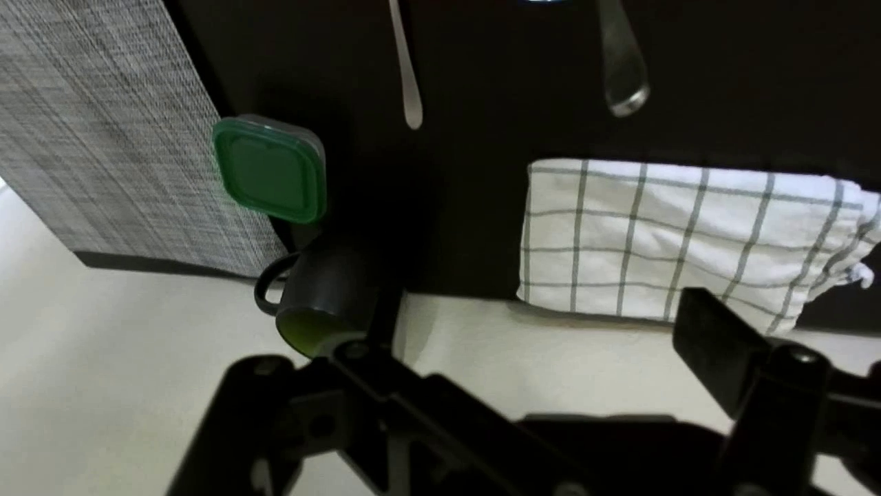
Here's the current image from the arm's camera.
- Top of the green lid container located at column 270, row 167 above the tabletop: 1.4 in
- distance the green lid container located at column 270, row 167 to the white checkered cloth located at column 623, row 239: 11.0 in
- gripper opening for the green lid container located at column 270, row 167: 3.6 in
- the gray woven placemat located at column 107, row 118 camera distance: 17.3 in
